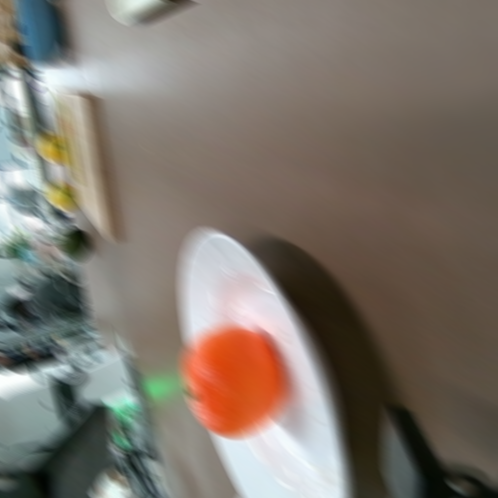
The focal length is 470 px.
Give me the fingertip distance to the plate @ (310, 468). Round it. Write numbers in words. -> Seventeen centimetres
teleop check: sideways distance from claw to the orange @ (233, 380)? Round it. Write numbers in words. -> Two centimetres to the left
